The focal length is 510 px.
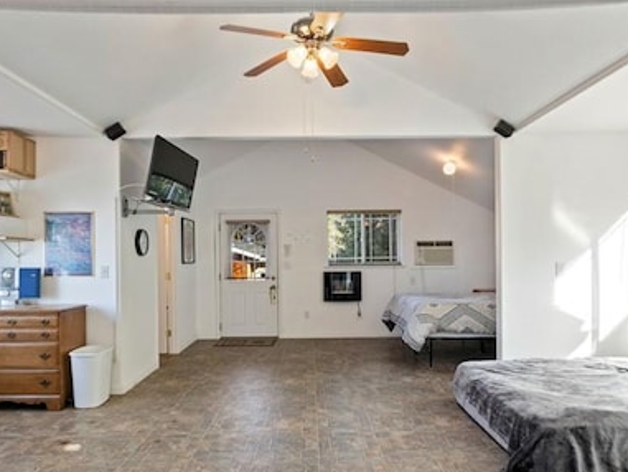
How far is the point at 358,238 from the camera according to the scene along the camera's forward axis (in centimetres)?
762

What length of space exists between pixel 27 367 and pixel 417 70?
407 cm

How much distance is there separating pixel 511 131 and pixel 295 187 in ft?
11.7

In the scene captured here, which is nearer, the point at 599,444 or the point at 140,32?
the point at 599,444

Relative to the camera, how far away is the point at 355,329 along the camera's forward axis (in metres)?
7.48

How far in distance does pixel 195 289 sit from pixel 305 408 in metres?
3.88

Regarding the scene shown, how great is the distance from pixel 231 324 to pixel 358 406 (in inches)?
152

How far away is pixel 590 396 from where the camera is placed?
3006mm

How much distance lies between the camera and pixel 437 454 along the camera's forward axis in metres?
2.97

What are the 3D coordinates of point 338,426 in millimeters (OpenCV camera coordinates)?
(175, 1358, 3512)

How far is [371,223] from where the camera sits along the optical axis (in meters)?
7.63

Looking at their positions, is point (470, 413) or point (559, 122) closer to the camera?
point (470, 413)

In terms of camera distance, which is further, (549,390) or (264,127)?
(264,127)

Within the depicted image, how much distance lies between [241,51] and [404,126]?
1.59 m

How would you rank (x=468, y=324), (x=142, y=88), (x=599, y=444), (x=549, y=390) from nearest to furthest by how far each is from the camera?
(x=599, y=444), (x=549, y=390), (x=142, y=88), (x=468, y=324)

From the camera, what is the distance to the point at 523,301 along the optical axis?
184 inches

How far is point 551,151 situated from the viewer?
15.7 feet

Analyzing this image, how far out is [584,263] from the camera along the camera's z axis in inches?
186

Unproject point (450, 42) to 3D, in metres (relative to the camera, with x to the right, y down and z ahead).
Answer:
(1.01, -1.42, 3.84)

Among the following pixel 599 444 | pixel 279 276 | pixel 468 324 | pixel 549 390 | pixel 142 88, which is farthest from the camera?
pixel 279 276

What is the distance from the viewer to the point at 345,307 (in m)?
7.50

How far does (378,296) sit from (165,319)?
121 inches

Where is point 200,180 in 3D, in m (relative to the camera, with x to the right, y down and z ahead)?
(-1.68, -0.80, 7.49)
